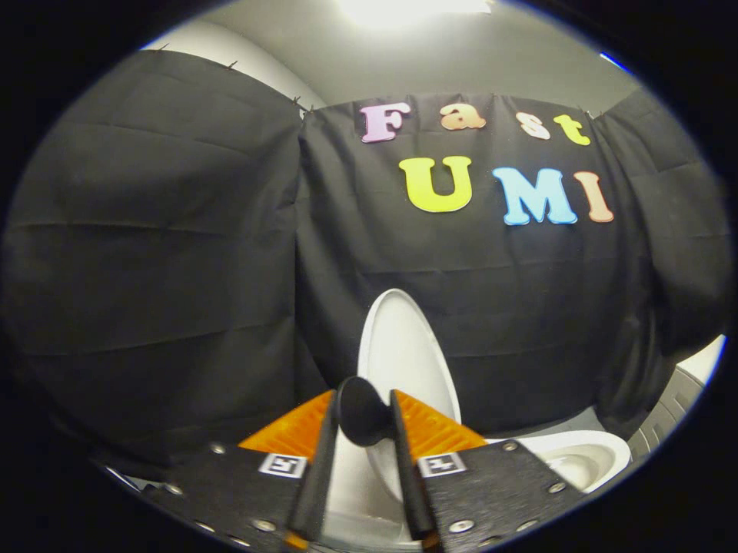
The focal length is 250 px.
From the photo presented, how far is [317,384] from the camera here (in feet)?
3.37

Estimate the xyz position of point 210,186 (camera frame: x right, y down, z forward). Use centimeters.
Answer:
(-54.0, -36.3, 69.0)

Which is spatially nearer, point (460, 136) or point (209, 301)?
point (209, 301)

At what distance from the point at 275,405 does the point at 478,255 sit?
106.7 centimetres

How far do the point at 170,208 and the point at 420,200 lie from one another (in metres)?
0.94

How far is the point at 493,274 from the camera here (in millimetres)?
924

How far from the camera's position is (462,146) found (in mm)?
977

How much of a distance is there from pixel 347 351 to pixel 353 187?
0.82 metres

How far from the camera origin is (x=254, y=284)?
33.39 inches

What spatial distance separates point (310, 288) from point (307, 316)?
0.14 meters

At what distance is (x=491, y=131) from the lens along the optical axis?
94.0cm

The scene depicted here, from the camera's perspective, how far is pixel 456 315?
94.7 centimetres

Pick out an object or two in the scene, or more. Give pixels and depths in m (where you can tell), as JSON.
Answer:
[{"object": "dark rounded knob", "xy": [362, 418]}, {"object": "black cloth wall", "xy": [171, 253], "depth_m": 0.574}, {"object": "toilet lid", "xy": [406, 346]}]

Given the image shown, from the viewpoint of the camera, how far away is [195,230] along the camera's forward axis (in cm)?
64.9

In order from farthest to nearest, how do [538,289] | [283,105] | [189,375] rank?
[283,105], [538,289], [189,375]

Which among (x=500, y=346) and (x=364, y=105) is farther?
(x=364, y=105)

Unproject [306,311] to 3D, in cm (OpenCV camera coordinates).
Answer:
(-26.9, 17.1, 104.9)

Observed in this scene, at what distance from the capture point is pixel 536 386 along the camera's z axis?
84.0 centimetres
